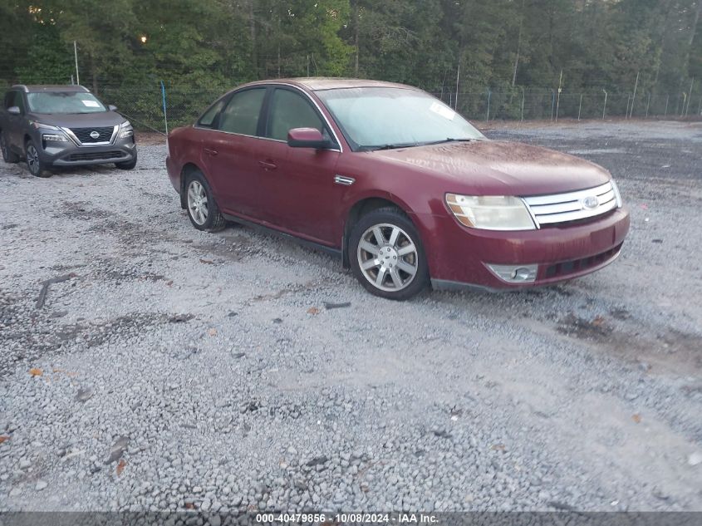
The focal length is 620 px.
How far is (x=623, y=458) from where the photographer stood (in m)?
2.93

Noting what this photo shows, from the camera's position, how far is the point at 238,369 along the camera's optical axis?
3846 millimetres

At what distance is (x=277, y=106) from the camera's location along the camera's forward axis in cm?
592

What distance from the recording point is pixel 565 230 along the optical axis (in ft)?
14.2

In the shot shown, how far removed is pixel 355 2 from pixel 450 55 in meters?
7.47

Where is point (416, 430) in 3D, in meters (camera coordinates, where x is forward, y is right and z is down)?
(3.19, 0.34, 0.86)

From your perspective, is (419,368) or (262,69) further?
(262,69)

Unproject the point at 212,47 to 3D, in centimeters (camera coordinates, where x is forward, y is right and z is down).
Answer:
(2612, -580, -900)

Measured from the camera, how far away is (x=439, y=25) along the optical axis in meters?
39.1

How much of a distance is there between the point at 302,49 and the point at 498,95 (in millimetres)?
13124

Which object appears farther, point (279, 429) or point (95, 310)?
point (95, 310)

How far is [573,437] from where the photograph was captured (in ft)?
10.2

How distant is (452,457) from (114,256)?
14.8ft

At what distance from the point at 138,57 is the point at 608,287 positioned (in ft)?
72.2

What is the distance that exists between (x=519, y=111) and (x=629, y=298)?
33478mm

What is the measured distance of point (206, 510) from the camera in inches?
104

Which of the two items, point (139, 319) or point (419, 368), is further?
point (139, 319)

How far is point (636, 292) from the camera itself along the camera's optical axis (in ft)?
16.7

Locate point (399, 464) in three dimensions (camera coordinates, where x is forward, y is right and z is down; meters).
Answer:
(2.92, 0.23, 0.94)

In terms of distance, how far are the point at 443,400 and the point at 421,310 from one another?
1309mm

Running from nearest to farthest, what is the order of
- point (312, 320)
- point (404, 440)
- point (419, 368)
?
point (404, 440) < point (419, 368) < point (312, 320)

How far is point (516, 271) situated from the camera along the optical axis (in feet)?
14.0

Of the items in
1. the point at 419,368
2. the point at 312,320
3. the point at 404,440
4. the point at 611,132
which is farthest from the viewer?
the point at 611,132
